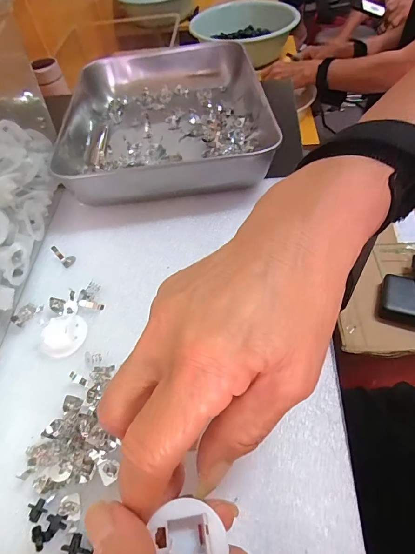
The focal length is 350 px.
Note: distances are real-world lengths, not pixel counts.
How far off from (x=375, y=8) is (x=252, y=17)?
1.515ft

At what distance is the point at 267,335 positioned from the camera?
123 millimetres

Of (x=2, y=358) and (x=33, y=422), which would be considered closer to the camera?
(x=33, y=422)

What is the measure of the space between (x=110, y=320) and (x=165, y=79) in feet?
1.139

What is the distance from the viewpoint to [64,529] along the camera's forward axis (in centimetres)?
17.8

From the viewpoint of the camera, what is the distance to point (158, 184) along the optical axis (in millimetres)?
290

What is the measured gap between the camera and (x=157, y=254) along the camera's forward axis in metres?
0.282

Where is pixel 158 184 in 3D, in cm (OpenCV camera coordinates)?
(-4.1, -7.8, 29.1)

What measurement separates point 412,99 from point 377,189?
0.346ft

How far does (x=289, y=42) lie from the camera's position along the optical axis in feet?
3.954

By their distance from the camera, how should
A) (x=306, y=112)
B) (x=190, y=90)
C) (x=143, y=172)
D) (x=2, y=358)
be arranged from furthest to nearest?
(x=306, y=112)
(x=190, y=90)
(x=143, y=172)
(x=2, y=358)

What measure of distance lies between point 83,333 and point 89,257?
73mm

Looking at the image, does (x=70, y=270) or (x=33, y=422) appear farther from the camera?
(x=70, y=270)

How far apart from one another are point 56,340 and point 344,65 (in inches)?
31.55

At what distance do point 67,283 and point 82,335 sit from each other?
53 mm

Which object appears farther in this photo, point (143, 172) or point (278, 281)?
point (143, 172)

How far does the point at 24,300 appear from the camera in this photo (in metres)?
0.266

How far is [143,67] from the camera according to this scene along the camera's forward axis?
440 mm

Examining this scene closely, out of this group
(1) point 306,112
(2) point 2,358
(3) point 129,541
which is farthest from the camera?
(1) point 306,112

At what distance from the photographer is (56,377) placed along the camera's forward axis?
0.227 metres

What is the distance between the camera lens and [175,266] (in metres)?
0.273

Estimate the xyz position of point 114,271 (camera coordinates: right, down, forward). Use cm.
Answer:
(-7.5, -0.4, 27.8)

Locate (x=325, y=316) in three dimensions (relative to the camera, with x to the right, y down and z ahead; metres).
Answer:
(0.046, 0.015, 0.136)
